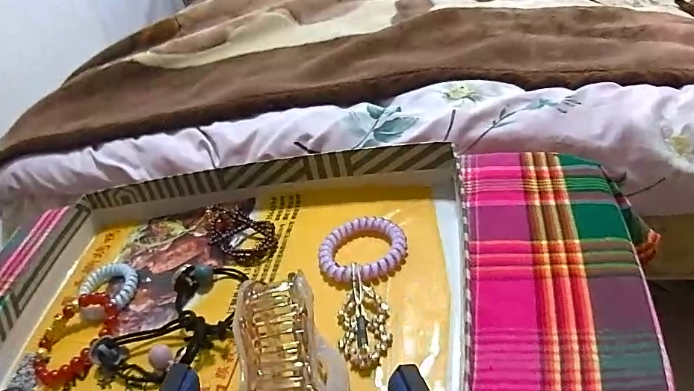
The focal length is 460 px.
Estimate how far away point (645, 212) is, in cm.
40.6
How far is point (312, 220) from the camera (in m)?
0.318
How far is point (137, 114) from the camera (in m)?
0.700
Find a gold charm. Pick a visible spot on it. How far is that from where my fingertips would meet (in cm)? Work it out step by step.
Where the fingertips would meet: pixel (293, 388), depth ≈ 12.9 cm
Gold charm: pixel (366, 341), depth ≈ 22.7 cm
Forward = object depth - fingertip depth = 22.7 - 12.9 = 9.8 cm
Right of the fingertips ≈ 3.7 cm
Down from the fingertips ≈ 0.3 cm
Straight-line distance = sqrt(forward^2 + right^2 + down^2) = sqrt(9.8^2 + 3.7^2 + 0.3^2) = 10.5 cm
